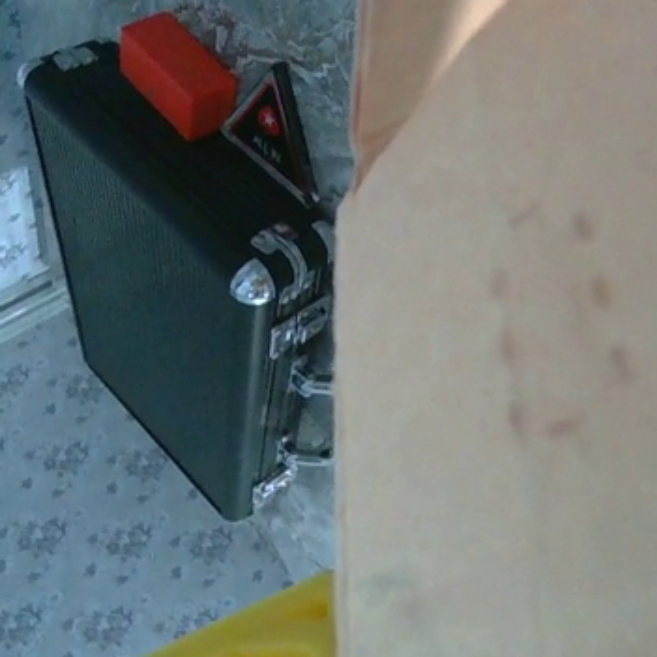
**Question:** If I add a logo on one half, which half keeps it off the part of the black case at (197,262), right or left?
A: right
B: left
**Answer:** A

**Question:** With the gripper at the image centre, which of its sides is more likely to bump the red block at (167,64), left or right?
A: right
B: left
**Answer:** B

